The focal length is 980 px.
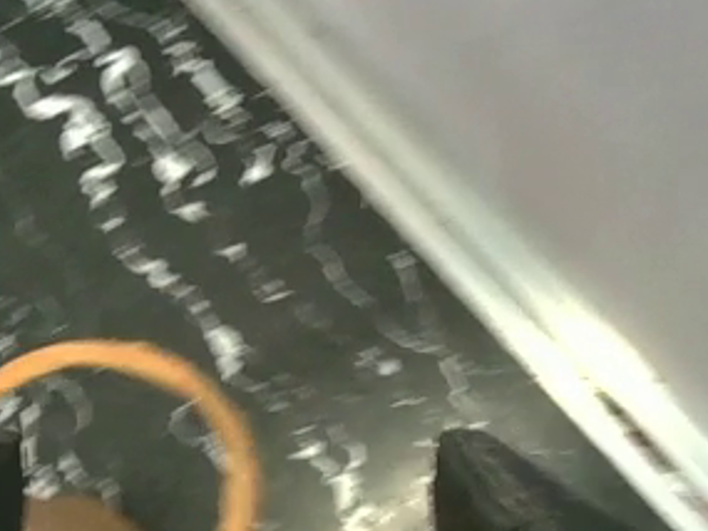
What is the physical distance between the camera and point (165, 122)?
0.549m

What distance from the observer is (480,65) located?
0.427 m

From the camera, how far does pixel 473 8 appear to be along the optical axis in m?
0.400

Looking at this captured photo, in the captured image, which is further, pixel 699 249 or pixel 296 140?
pixel 296 140

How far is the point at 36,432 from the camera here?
0.496 m

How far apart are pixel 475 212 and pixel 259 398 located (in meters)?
0.147

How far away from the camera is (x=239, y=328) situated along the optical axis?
50.3cm

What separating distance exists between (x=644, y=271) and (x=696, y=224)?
6.2 centimetres

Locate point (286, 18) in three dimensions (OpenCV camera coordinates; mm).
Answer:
(-39, -141, 572)

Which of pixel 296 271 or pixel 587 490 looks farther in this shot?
pixel 296 271

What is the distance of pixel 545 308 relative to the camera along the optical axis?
1.607 feet

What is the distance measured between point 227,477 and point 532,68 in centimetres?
24.1

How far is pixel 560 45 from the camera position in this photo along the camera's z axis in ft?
1.172

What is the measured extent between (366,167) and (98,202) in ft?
0.489

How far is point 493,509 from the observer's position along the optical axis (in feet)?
0.366

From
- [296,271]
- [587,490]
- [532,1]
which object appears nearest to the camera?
[532,1]

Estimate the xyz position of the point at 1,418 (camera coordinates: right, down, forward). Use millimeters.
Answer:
(-187, 81, 501)

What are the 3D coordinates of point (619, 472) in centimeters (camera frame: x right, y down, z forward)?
(12.4, 9.7, 46.1)

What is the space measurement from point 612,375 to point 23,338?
0.304 metres

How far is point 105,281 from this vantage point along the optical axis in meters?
0.521

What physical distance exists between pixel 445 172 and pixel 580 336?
0.113 metres

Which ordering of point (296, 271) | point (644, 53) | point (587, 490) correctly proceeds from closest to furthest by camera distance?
1. point (644, 53)
2. point (587, 490)
3. point (296, 271)

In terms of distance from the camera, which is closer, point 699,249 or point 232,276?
point 699,249
